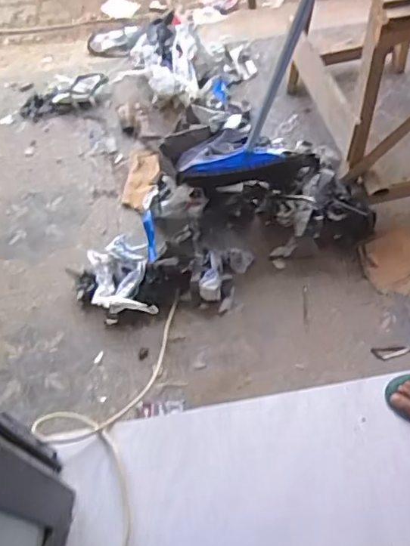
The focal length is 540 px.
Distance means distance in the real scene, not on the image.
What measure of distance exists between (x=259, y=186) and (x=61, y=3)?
1.572 metres

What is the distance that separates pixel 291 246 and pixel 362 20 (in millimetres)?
1080

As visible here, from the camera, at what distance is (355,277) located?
1.412 meters

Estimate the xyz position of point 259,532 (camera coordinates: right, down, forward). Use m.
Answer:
(0.103, 0.489, 0.987)

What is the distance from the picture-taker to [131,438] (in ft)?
3.535

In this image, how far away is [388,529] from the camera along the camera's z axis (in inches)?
38.80

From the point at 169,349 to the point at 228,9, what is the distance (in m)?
1.639

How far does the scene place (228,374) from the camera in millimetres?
1319

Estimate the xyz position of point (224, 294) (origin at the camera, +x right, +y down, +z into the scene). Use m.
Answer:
(0.052, 0.059, 1.420)

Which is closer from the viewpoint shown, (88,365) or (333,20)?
(88,365)

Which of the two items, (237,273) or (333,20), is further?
(333,20)

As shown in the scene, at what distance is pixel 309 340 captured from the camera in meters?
1.348

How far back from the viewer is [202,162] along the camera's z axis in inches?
52.00

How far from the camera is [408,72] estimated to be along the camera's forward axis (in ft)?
5.931

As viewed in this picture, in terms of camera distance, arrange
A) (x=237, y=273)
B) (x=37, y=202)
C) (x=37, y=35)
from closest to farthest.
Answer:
(x=237, y=273), (x=37, y=202), (x=37, y=35)

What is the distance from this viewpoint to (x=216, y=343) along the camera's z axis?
1361 mm

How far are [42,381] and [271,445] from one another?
2.054 ft

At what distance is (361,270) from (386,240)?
0.386ft

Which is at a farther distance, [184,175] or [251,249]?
[251,249]

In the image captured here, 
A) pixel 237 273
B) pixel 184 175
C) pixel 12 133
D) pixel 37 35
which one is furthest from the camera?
pixel 37 35

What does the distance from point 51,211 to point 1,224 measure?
0.481 feet

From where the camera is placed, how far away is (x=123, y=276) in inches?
55.29

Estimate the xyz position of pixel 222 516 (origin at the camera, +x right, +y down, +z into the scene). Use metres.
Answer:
(0.033, 0.460, 0.998)
